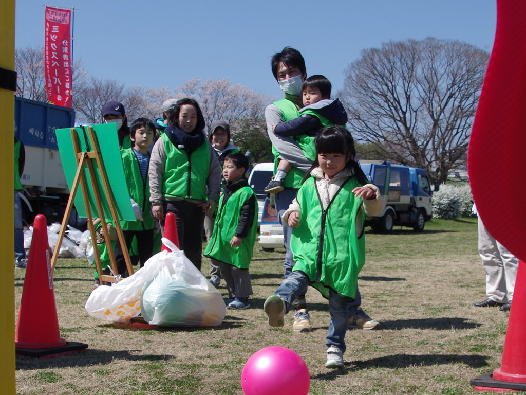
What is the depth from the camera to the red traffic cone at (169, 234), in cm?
547.7
